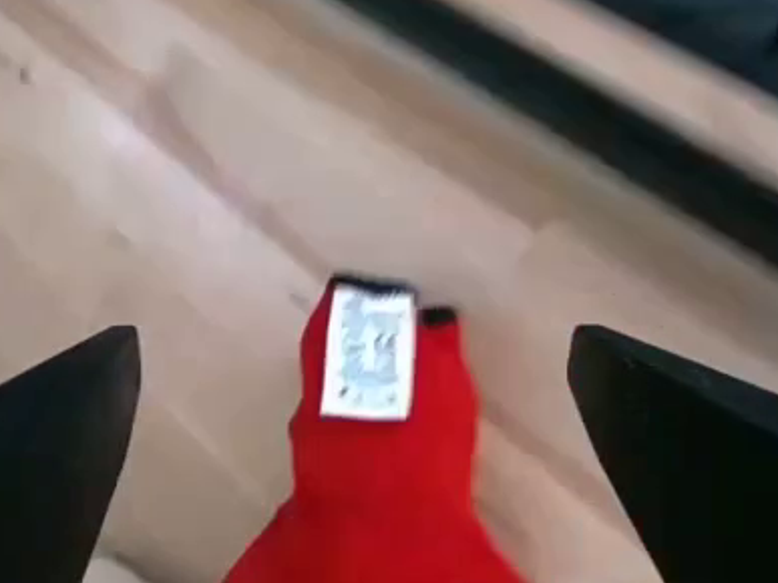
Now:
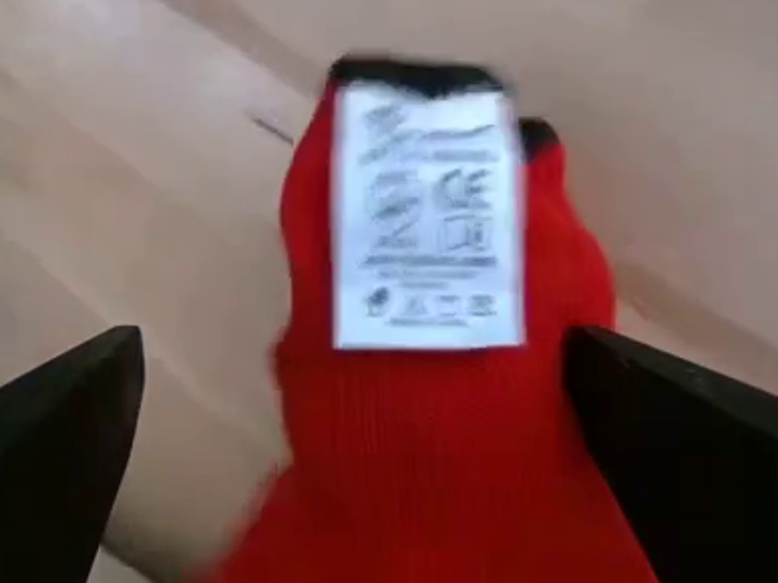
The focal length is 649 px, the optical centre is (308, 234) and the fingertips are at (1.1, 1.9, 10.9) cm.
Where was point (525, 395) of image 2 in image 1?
[413, 447]
